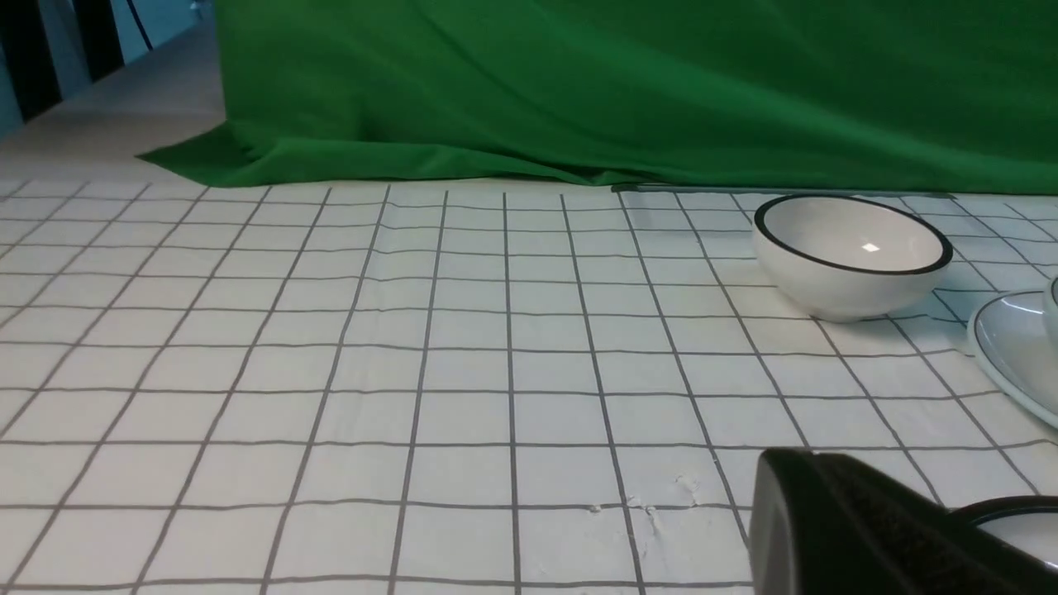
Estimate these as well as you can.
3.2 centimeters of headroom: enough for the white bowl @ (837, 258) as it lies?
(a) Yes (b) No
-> (b) No
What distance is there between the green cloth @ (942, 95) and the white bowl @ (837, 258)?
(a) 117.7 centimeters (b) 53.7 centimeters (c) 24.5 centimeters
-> (c) 24.5 centimeters
